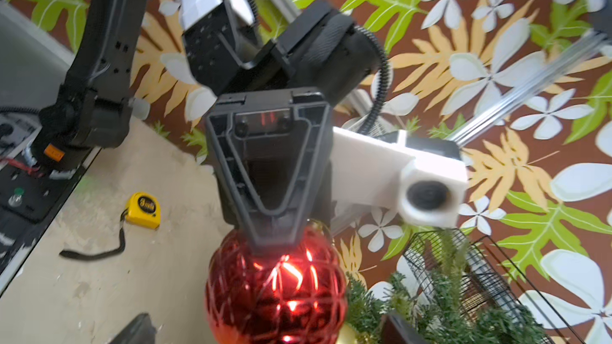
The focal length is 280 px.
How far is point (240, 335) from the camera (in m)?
0.091
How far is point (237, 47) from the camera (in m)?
0.240
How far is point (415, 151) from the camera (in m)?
0.163
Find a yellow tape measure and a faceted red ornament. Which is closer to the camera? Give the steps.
Yellow tape measure: at (144, 207), depth ≈ 49.0 cm
Faceted red ornament: at (276, 306), depth ≈ 8.9 cm
Compare the depths: 8.9 < 49.0
Closer to the camera: faceted red ornament
